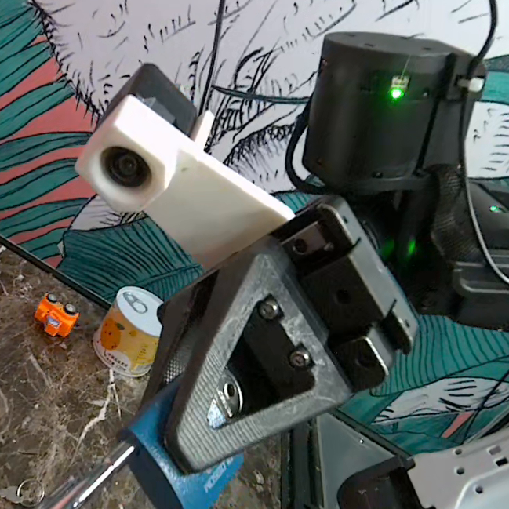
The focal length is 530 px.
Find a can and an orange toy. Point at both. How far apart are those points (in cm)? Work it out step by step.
Can: pixel (128, 335), depth ≈ 57.1 cm
Orange toy: pixel (55, 315), depth ≈ 56.9 cm
Gap across the image ≈ 8.1 cm
Depth gap = 57.1 − 56.9 = 0.2 cm
Distance = √(gap across the image² + depth gap²) = √(8.1² + 0.2²) = 8.1 cm
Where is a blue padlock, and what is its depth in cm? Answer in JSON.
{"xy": [180, 495], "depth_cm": 16.4}
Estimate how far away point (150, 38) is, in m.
0.60
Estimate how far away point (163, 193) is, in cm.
22.2
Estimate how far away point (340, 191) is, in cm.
25.5
